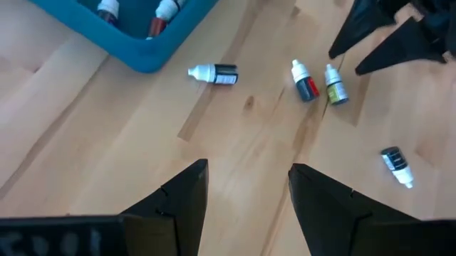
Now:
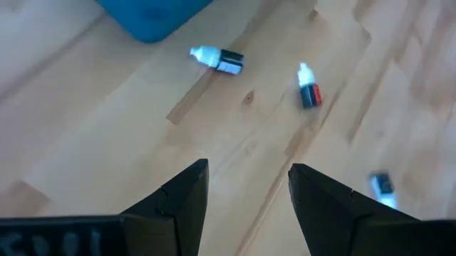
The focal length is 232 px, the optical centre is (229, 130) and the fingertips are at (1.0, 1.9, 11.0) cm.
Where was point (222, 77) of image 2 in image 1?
[221, 89]
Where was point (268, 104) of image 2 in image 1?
[269, 105]
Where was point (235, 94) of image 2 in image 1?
[236, 102]
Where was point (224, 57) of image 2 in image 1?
[219, 70]
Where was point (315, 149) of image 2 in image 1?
[323, 137]
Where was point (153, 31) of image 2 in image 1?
[151, 63]
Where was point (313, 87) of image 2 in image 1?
[308, 80]
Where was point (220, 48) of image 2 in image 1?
[213, 63]
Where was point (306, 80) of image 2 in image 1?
[300, 75]
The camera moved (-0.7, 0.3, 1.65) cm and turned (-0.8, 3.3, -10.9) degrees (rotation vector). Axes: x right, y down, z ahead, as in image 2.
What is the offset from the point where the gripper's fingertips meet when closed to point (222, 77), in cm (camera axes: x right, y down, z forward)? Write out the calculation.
Match in image 1: (221, 89)
Lens distortion: small
Without the rotation = (221, 89) rotated by (0.8, -3.3, 10.9) degrees = (216, 84)
Disparity in y = 84 - 77 = 7 px, too small to triangulate
Depth by eye: about 22.0 cm
Right of the camera = (x - centre x) * depth / focal length = (222 - 229) * 22.0 / 232 = -0.7 cm
Down from the camera = (y - centre y) * depth / focal length = (77 - 130) * 22.0 / 232 = -5.0 cm
From the fingertips = (right, down, depth) - fingertips = (-0.7, -5.0, 22.0) - (1.0, 1.9, 11.0) = (-1.7, -6.9, 11.0) cm
Between the fingers? no
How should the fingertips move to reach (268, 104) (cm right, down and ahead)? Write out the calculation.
Match in image 1: (269, 105)
Lens distortion: small
Without the rotation = (269, 105) rotated by (0.8, -3.3, 10.9) degrees = (260, 109)
Disparity in x = 260 - 268 = -8 px, too small to triangulate
Depth by eye: about 23.4 cm
Right of the camera = (x - centre x) * depth / focal length = (268 - 229) * 23.4 / 232 = 3.9 cm
Down from the camera = (y - centre y) * depth / focal length = (104 - 130) * 23.4 / 232 = -2.6 cm
From the fingertips = (right, down, depth) - fingertips = (3.9, -2.6, 23.4) - (1.0, 1.9, 11.0) = (2.9, -4.5, 12.4) cm
Between the fingers? no
